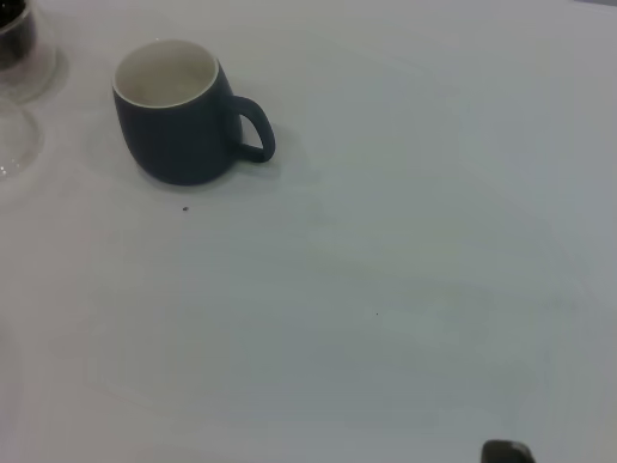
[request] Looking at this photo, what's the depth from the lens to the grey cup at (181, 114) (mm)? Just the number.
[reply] 538
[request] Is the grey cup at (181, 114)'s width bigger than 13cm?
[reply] no
